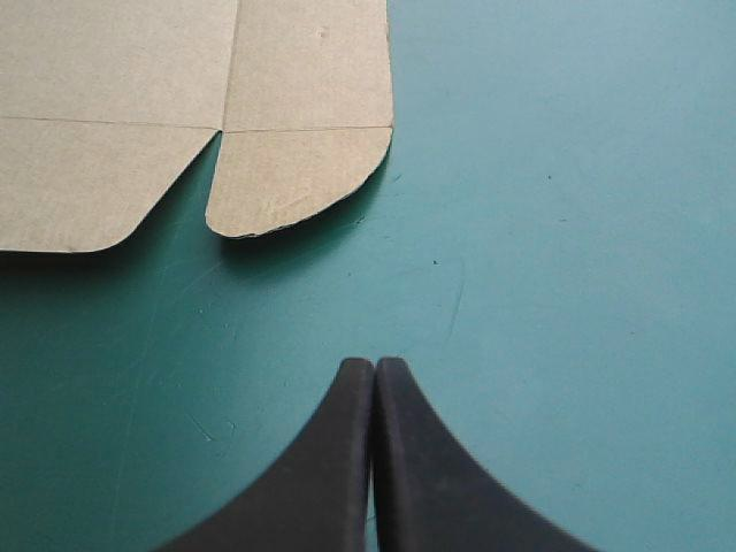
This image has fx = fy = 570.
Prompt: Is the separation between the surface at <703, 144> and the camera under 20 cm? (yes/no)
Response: no

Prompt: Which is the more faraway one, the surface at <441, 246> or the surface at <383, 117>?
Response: the surface at <383, 117>

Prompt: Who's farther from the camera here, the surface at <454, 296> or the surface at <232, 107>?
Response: the surface at <232, 107>

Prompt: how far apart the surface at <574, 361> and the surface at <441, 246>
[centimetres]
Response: roughly 8.0 cm

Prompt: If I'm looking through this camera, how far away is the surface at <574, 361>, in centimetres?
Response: roughly 24.9 cm

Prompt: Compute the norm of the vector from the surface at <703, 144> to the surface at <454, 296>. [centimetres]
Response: roughly 16.4 cm

